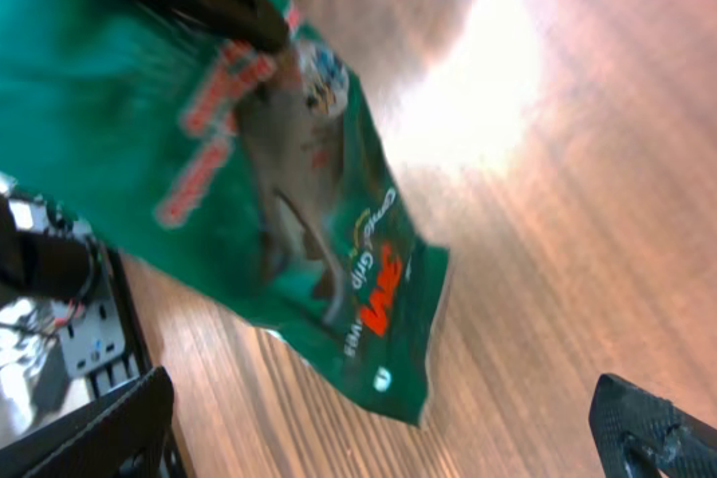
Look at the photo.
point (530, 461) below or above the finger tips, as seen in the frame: below
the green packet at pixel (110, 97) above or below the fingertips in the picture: above
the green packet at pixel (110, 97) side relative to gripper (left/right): left
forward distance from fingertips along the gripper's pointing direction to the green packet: 4.9 centimetres
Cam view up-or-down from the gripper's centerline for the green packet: up
